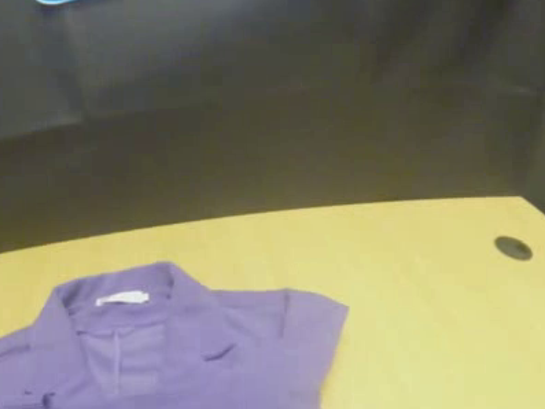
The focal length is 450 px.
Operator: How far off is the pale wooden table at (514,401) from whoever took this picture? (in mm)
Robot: It's roughly 325 mm from the lens.
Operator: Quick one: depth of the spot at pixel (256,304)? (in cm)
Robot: Its depth is about 42.3 cm.
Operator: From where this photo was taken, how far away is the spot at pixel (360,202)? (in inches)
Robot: 26.4 in from the camera.
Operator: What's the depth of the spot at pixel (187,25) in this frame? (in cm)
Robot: The camera is 48.9 cm from the spot at pixel (187,25).
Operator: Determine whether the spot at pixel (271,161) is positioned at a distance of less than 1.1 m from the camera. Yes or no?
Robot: yes
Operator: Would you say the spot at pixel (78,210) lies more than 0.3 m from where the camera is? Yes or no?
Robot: yes
